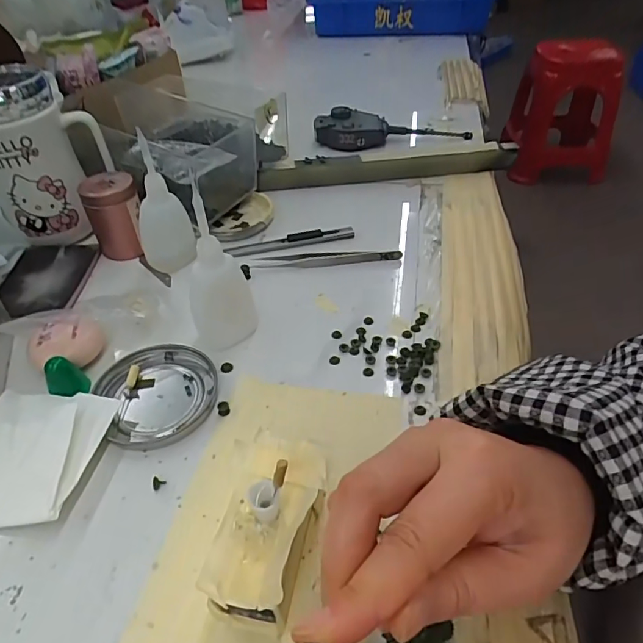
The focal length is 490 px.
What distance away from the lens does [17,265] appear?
16.99 inches

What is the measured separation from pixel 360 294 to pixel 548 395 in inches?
7.83

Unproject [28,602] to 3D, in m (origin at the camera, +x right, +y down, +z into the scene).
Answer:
(-0.140, 0.134, 0.231)

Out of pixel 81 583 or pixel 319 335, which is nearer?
pixel 81 583

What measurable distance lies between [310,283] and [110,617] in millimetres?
258

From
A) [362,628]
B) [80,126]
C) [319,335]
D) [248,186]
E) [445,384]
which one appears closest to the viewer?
[362,628]

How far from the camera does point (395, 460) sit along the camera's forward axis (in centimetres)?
17.3

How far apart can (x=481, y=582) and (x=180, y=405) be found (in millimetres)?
210

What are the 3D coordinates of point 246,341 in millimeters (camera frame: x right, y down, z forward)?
(-55, 14, 353)

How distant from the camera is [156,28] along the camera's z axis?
61.5 centimetres

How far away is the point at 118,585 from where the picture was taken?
0.773 ft

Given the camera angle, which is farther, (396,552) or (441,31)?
(441,31)

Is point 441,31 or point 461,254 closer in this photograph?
point 461,254

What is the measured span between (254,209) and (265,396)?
0.236 m

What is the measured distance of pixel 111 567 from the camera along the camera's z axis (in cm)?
24.2

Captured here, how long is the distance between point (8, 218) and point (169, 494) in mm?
313

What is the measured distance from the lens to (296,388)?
1.057ft

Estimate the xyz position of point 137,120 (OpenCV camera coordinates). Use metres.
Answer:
(-0.205, -0.224, 0.541)

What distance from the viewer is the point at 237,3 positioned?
115.2 centimetres

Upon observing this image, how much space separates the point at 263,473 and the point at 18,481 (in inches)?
5.59

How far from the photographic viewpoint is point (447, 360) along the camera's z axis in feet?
1.087

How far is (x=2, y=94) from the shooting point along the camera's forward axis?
0.371 meters

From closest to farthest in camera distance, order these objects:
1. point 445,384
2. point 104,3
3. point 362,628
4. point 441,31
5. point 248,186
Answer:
1. point 362,628
2. point 445,384
3. point 248,186
4. point 104,3
5. point 441,31
